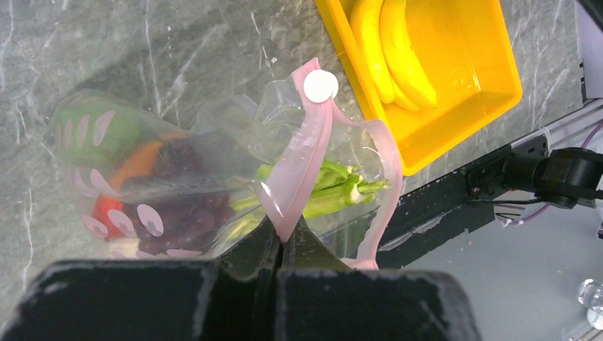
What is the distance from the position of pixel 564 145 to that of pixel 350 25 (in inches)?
21.10

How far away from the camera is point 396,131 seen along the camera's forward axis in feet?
1.541

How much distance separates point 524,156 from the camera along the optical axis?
521mm

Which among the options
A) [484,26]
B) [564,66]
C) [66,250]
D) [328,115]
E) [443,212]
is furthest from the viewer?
[564,66]

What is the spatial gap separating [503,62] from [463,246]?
1.032ft

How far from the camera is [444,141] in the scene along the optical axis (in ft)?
1.442

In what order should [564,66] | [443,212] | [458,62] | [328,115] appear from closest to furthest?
1. [328,115]
2. [458,62]
3. [443,212]
4. [564,66]

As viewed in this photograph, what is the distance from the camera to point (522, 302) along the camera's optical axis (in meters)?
0.636

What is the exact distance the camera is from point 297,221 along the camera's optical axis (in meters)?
0.114

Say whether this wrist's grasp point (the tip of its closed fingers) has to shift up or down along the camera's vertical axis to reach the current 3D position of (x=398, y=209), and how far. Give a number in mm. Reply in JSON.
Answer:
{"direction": "down", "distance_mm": 43}

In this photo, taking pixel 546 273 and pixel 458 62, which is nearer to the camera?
pixel 458 62

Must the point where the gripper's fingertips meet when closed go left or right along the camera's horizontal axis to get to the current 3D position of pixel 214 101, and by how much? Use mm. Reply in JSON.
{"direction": "left", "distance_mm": 101}

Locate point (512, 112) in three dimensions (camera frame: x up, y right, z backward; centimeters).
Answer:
(10.9, 38.4, -55.2)

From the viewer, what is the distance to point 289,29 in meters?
0.399

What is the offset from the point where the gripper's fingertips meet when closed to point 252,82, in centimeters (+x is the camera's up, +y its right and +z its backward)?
(13.3, -5.5, -24.4)

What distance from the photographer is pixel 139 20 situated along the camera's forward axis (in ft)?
1.124

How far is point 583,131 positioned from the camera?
0.623m

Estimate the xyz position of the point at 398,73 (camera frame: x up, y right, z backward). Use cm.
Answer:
(12.7, 12.6, -39.4)

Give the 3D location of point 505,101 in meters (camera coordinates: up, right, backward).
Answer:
(0.108, 0.313, -0.465)

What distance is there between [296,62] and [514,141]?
439mm

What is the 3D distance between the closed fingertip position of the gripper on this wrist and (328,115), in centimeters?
5.0

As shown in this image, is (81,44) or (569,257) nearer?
(81,44)

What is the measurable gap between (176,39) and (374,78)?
24.4cm

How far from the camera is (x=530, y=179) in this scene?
0.495m

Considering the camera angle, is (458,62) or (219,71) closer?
(219,71)

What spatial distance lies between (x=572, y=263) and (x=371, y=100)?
65.7cm

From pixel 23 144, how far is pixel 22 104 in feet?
0.140
